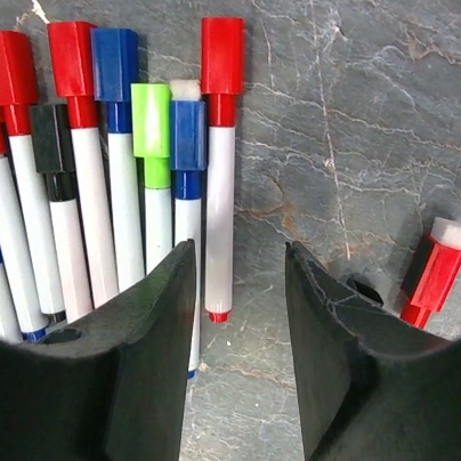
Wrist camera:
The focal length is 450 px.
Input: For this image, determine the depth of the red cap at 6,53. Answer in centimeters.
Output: 14
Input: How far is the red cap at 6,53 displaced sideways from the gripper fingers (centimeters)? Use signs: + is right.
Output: -7
